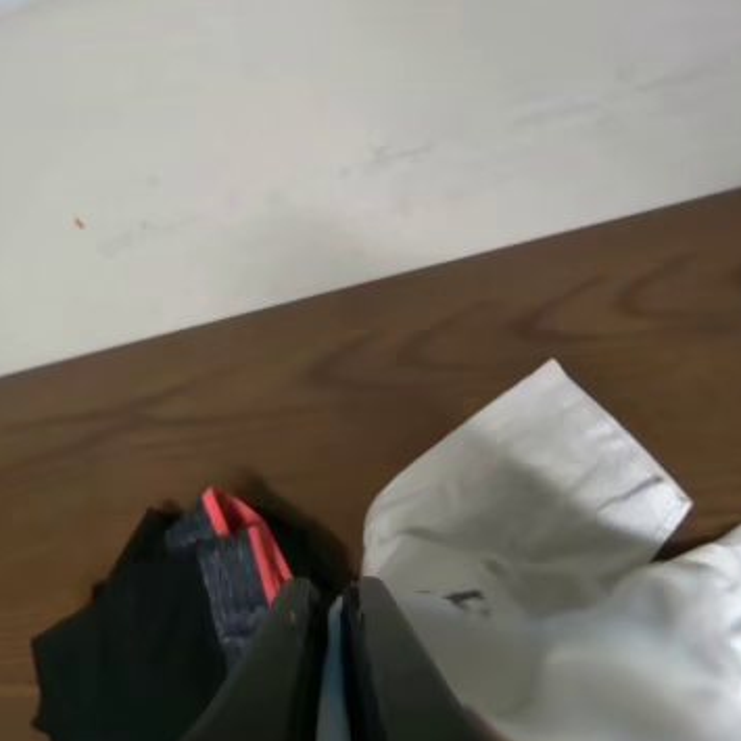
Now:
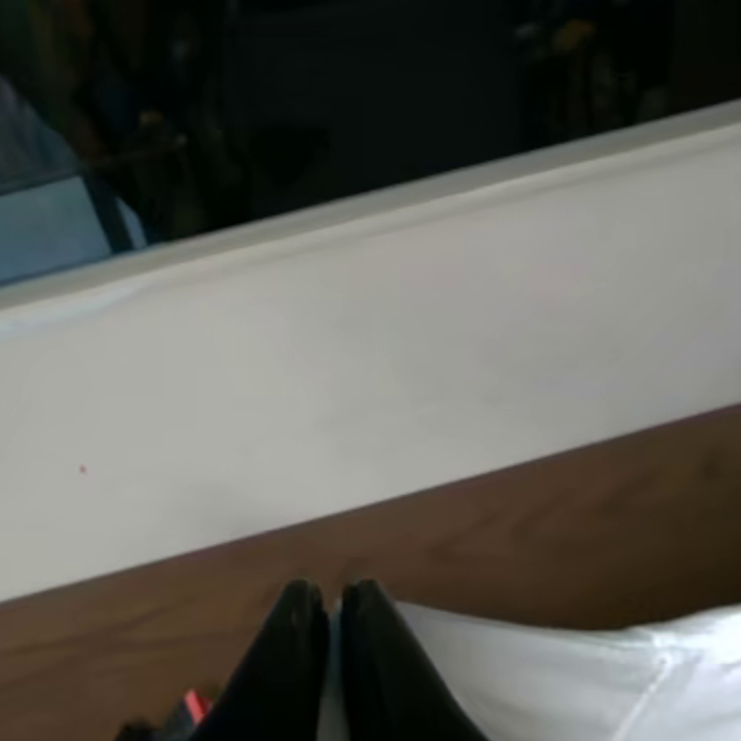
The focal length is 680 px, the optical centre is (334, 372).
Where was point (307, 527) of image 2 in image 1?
[361, 292]
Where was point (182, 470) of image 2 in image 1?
[204, 224]
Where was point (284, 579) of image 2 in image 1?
[332, 353]
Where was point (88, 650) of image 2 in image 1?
[117, 425]
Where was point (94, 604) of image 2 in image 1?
[122, 375]
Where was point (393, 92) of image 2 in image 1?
out of view
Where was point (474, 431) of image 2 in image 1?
[580, 172]
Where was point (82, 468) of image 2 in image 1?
[82, 222]
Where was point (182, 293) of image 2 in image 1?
out of view
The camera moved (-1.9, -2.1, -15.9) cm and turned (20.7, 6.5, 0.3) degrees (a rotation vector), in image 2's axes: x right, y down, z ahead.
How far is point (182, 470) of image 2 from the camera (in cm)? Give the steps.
Same point in image 1: (204, 224)
Lens distortion: small
Corrected for the turn = (204, 224) rotated by (-20.7, -6.5, -0.3) degrees = (123, 473)
Shift in x = 123 - 182 = -59 px
Pixels from centre = 123 - 334 = -211 px
Depth = (focal length * move right - pixels from centre * move ahead) / shift = (680 * (-1.9) - (-211) * (-15.9)) / (-59) = (-1292 - 3354.9) / (-59) = -4646.9 / (-59) = 78.8 cm
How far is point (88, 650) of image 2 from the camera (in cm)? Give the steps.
Same point in image 1: (117, 425)
Lens distortion: small
Corrected for the turn = (117, 425) rotated by (-20.7, -6.5, -0.3) degrees = (0, 703)
Shift in x = 0 - 88 = -88 px
Pixels from centre = 0 - 334 = -334 px
Depth = (focal length * move right - pixels from centre * move ahead) / shift = (680 * (-1.9) - (-334) * (-15.9)) / (-88) = (-1292 - 5310.6) / (-88) = -6602.6 / (-88) = 75.0 cm
